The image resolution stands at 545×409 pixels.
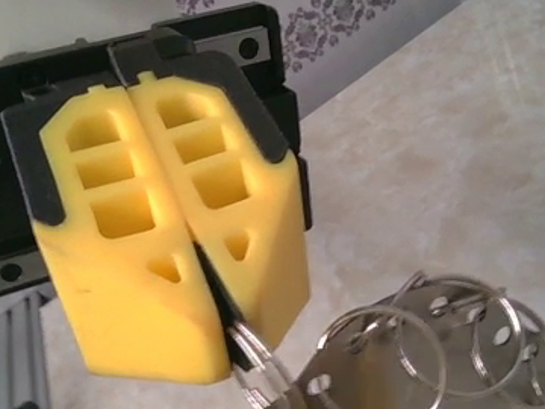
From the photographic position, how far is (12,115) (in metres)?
0.121

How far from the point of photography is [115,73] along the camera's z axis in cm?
13.9

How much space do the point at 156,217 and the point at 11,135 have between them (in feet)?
0.122

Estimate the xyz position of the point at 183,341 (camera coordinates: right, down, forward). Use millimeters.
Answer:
(-15, 22, 96)

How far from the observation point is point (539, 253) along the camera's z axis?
43.9 centimetres

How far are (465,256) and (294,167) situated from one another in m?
0.388

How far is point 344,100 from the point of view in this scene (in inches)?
29.80

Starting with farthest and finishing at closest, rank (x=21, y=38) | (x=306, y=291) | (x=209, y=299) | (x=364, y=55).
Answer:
1. (x=364, y=55)
2. (x=21, y=38)
3. (x=306, y=291)
4. (x=209, y=299)

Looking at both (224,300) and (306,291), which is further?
(306,291)

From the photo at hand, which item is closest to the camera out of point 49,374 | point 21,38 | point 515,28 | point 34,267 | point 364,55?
point 21,38

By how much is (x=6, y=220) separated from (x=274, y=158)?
0.080 meters

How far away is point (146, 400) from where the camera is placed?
20.34 inches

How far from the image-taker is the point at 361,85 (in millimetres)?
767

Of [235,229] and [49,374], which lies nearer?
[235,229]

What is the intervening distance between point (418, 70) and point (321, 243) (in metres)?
0.280

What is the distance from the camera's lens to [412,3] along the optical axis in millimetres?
831

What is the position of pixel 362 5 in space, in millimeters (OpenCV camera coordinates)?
(117, -258, 804)

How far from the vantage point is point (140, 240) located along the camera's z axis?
10.1 centimetres

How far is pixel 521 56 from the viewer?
2.110 feet

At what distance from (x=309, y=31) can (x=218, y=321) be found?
0.738 m

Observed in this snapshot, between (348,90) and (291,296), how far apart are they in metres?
0.690

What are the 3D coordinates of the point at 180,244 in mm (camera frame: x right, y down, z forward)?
(-16, 7, 100)

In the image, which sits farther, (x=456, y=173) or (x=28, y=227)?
(x=456, y=173)
